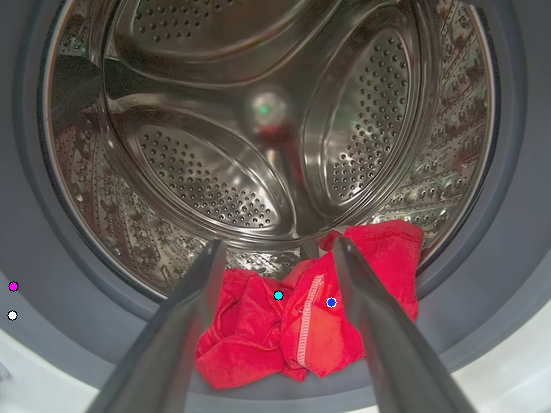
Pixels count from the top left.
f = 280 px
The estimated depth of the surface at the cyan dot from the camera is 24.0 centimeters.
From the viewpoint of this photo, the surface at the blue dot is 22.0 centimeters away.
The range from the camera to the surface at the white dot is 15.8 centimeters.
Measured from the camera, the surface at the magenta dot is 16.6 centimeters away.
